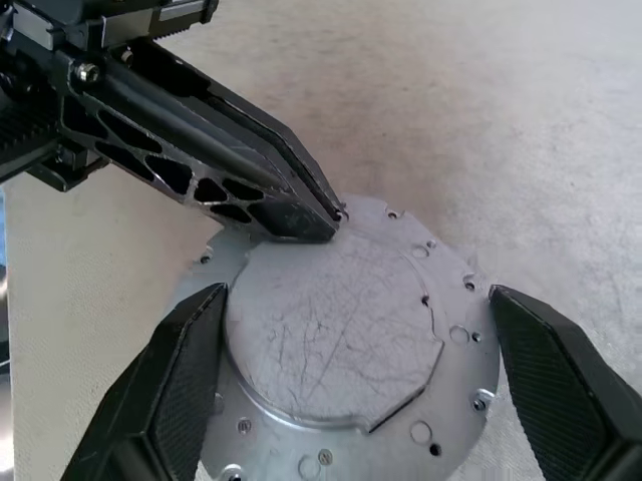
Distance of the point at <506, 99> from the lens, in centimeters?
Around 20.9 centimeters.
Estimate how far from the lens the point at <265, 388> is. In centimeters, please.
About 8.7 centimeters from the camera.
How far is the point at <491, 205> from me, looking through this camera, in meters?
Somewhere near 0.168 meters.
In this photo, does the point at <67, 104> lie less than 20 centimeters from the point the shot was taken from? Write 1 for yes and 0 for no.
1
